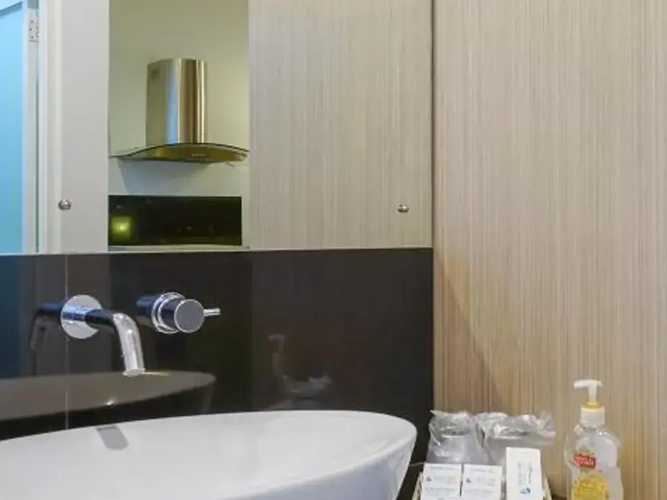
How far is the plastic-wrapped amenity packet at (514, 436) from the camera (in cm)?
128.2
